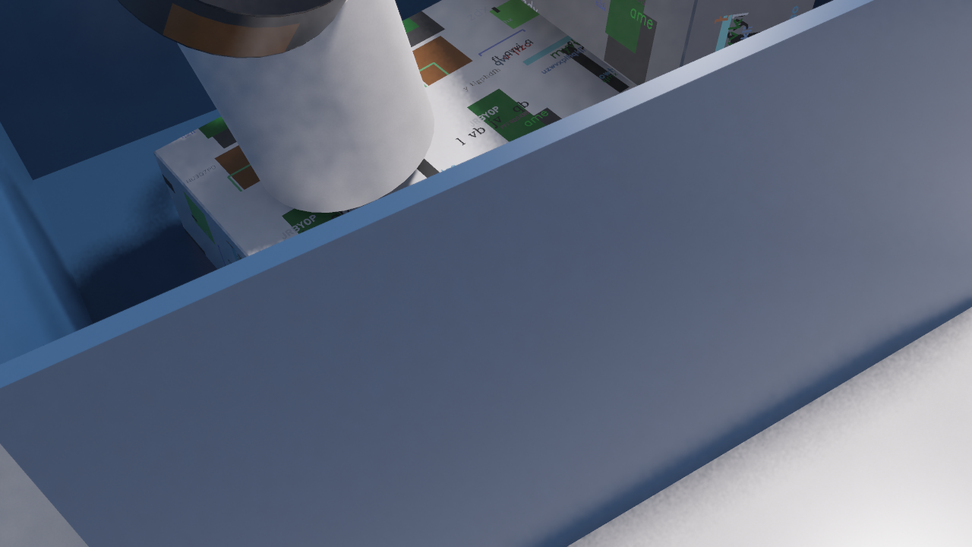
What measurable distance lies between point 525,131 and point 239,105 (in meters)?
0.130

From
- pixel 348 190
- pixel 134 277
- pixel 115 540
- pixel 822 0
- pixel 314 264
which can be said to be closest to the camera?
pixel 314 264

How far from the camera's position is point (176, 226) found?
0.471 metres

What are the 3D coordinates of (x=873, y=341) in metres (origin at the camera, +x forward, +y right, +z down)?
(0.396, 0.155, 0.027)

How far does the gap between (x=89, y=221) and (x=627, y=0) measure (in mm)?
275

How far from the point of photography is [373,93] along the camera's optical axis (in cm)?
35.8

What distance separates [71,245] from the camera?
46.5cm

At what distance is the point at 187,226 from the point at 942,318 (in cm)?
33.7

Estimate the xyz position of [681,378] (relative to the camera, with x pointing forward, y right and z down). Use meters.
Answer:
(0.316, 0.063, 0.034)

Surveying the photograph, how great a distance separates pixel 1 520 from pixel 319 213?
17.1 cm

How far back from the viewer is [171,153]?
0.424 metres

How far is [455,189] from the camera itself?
7.43 inches

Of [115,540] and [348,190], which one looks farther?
[348,190]

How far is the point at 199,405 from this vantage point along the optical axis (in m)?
0.193

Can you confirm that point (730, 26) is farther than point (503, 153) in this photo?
Yes

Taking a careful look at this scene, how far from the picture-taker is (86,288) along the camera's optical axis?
1.474 ft

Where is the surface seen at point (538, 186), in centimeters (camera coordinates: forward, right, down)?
(20.2, 1.1, -1.8)

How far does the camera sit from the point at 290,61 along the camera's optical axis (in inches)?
12.96

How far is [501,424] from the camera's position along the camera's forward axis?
0.270 metres

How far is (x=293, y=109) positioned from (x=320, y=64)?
2.1cm

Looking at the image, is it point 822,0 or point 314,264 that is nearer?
point 314,264

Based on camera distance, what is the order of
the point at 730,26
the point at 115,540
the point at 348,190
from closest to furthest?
the point at 115,540, the point at 730,26, the point at 348,190

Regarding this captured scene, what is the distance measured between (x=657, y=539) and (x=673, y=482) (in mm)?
24
